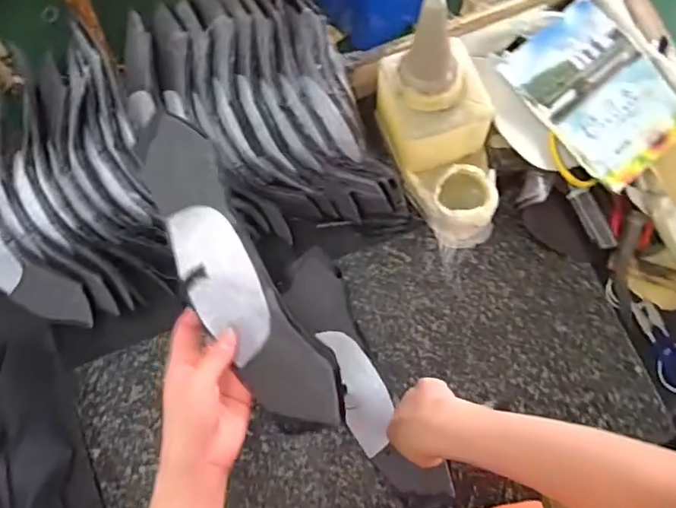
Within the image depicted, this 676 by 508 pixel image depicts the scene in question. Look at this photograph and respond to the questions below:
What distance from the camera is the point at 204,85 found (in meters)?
0.626

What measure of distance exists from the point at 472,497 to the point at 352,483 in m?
0.137

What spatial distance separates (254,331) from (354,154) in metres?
0.278

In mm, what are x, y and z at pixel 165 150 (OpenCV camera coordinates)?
(-155, -93, 512)

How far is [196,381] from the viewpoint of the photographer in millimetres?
450

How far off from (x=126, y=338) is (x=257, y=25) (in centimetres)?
39.7

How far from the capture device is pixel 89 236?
628 mm

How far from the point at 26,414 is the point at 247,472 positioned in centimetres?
25.4

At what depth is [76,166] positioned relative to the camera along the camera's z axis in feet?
2.014

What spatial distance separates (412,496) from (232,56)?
1.713 feet

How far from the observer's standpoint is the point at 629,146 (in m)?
0.689

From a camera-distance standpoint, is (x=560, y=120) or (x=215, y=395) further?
(x=560, y=120)

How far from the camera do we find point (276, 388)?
0.487 meters

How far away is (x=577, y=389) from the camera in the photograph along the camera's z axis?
66.5 cm

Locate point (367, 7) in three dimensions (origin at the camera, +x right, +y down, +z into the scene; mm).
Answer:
(75, -632, 1460)

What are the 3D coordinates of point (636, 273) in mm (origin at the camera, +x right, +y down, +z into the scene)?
(367, 24, 698)

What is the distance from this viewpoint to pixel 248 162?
646mm

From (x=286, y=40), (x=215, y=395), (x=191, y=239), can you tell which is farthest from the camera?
(x=286, y=40)

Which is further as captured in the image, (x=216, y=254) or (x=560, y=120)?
(x=560, y=120)

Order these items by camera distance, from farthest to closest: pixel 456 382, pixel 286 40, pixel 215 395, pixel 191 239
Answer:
pixel 456 382 > pixel 286 40 > pixel 191 239 > pixel 215 395

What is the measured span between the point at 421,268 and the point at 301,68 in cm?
27.7

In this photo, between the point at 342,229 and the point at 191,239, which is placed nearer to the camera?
the point at 191,239

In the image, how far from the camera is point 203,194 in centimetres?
52.1
